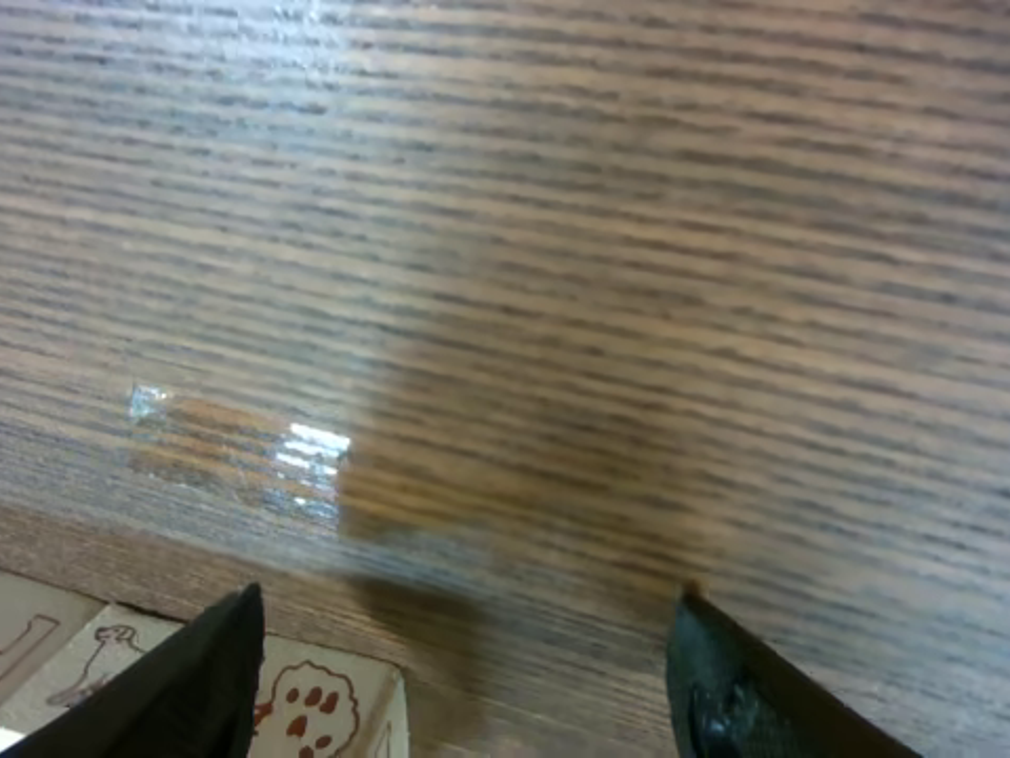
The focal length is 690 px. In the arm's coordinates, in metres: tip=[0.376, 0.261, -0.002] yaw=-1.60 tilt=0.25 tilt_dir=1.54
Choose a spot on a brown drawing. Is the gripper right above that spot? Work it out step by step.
Brown drawing: at (312, 695)
Where the gripper would land: (481, 583)
Gap right in the picture ≈ -0.026 m
Gap up in the picture ≈ -0.023 m
Picture right, in the arm's axes = (cos(yaw), sin(yaw)) = (cos(-1.60), sin(-1.60)) = (-0.029, -1.000)
Picture up, in the arm's axes = (-sin(yaw), cos(yaw)) = (1.000, -0.029)
Move = gap right · picture right + gap up · picture up = -0.026 · (-0.029, -1.000) + (-0.023) · (1.000, -0.029) = (-0.022, 0.027) m
New position = tip + move = (0.376, 0.261) + (-0.022, 0.027) = (0.354, 0.288) m
Distance to move = √((-0.022)² + 0.027²) = 0.035 m
Lined up (within 0.02 m)? 0.035 ≥ 0.02, so no
